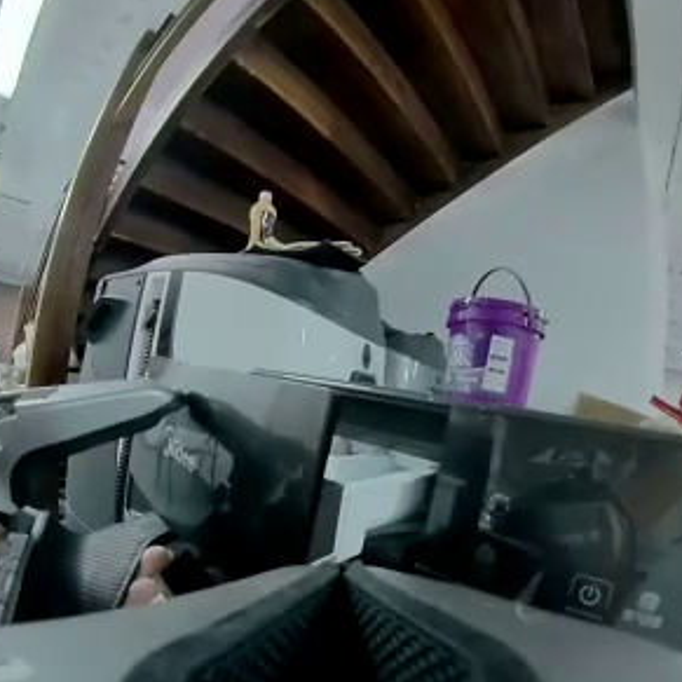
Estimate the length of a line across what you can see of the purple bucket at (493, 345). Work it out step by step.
True size ≈ 14.8 cm
Edge pixels: (448, 336), (542, 336)
Apparent size = 542 - 448 = 94 px
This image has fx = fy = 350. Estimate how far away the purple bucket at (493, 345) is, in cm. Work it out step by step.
Distance = focal length * true size / apparent size = 350 * 14.8 / 94 = 55.1 cm
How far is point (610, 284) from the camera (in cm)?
127.7
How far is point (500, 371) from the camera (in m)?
0.50
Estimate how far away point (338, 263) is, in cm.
70.9
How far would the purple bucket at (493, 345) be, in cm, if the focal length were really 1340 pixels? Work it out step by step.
Distance = focal length * true size / apparent size = 1340 * 14.8 / 94 = 211.0 cm
